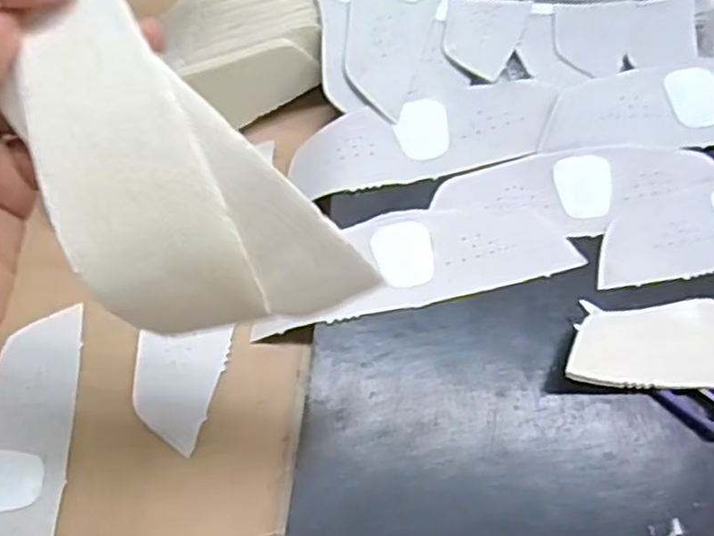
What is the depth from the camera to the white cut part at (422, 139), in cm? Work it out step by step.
Edges: (289, 165), (549, 113)
True size parallel to the image plane ≈ 16.4 cm
Apparent size = √((549 − 289)² + (165 − 113)²) = 265 px
Focal length ≈ 710 px
Distance from the camera = focal length × true size ÷ apparent size = 710 × 16.4 ÷ 265 = 43.9 cm
